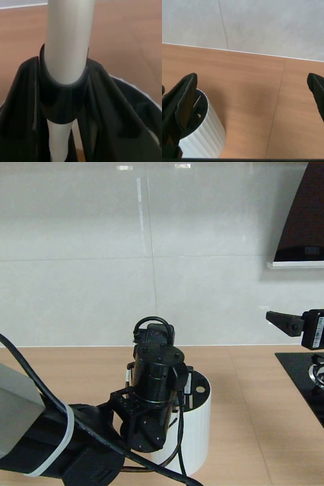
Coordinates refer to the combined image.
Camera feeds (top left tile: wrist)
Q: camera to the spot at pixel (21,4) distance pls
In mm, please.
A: Around 657 mm.
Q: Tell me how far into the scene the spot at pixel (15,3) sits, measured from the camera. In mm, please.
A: The camera is 647 mm from the spot at pixel (15,3).
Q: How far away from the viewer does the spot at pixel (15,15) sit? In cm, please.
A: Estimated at 60.8 cm.
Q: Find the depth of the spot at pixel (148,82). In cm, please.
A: I'd say 51.0 cm.
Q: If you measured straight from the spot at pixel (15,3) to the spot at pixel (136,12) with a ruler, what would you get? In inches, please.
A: I get 13.2 in.
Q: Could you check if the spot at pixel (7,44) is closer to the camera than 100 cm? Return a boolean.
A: true
